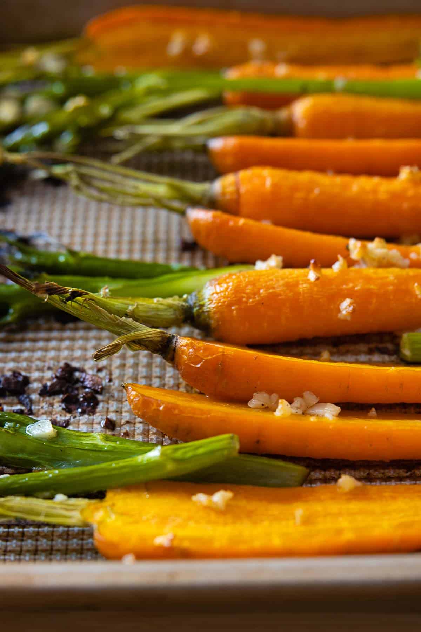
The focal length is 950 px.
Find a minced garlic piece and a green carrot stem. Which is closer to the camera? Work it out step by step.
Minced garlic piece: at (376, 254), depth ≈ 25.9 cm
Green carrot stem: at (194, 129), depth ≈ 29.9 cm
Depths: 25.9 < 29.9
Answer: minced garlic piece
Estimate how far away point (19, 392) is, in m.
0.256
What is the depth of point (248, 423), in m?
0.234
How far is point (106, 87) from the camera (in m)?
0.315
